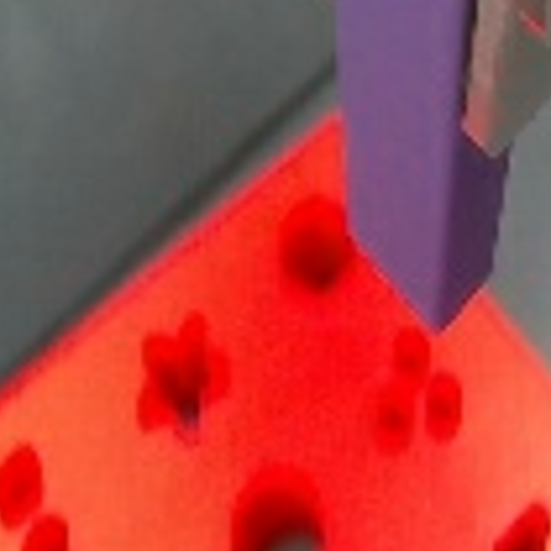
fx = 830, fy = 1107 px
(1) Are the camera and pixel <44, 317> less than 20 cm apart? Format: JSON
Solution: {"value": false}
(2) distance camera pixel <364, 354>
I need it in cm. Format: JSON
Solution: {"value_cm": 34.0}
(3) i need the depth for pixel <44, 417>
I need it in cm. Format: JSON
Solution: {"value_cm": 34.9}
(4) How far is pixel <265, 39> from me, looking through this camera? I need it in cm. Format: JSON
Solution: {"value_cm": 44.5}
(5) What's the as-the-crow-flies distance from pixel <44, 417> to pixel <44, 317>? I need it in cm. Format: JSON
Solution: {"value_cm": 7.7}
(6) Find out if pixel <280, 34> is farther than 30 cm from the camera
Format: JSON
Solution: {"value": true}
